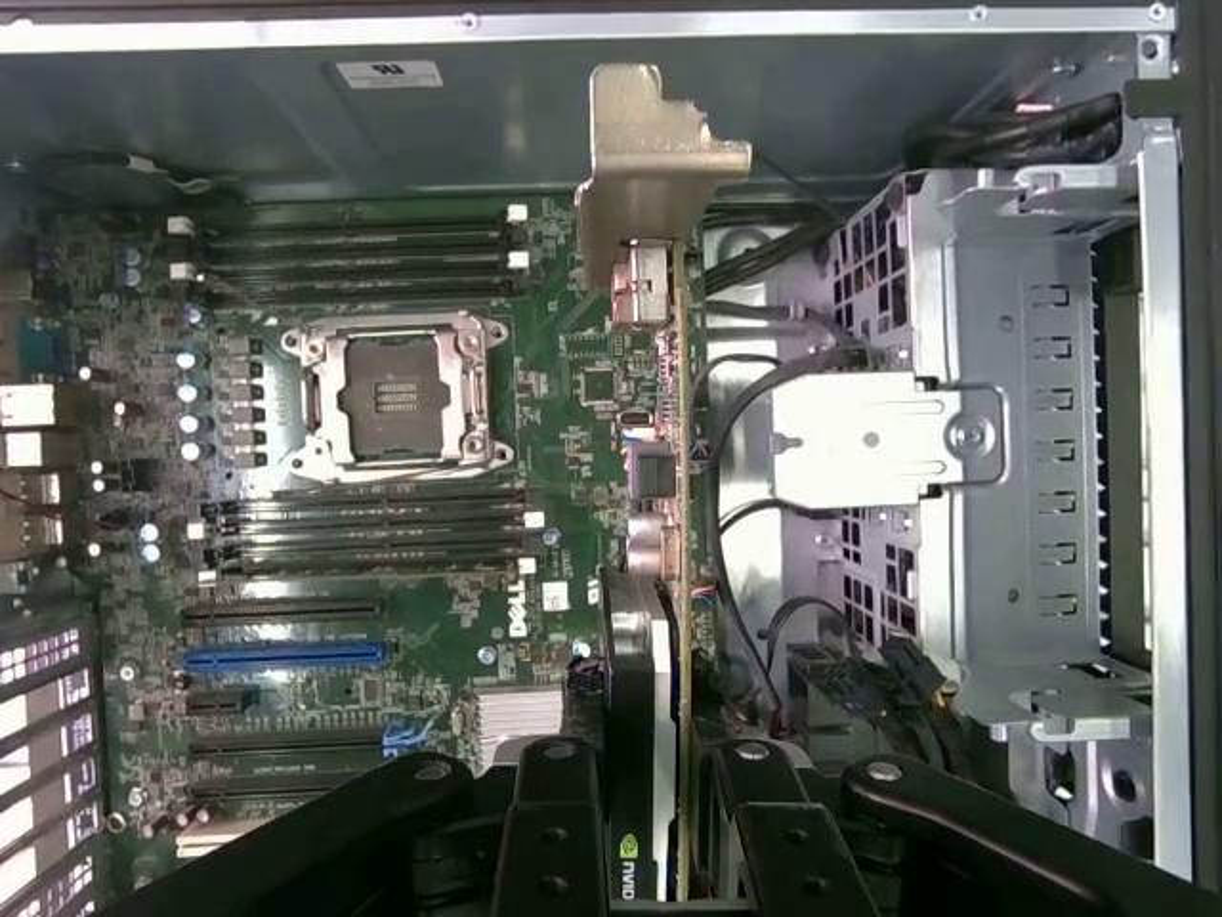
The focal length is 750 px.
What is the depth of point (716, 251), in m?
0.364
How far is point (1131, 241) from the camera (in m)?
0.264
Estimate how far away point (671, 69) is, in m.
0.224
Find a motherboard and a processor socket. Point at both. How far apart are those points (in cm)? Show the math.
Motherboard: pixel (354, 505), depth ≈ 34.2 cm
Processor socket: pixel (392, 383), depth ≈ 34.1 cm
Difference across the image ≈ 5.8 cm
Depth difference = 34.2 - 34.1 = 0.1 cm
Distance = sqrt(difference across the image^2 + depth difference^2) = sqrt(5.8^2 + 0.1^2) = 5.8 cm
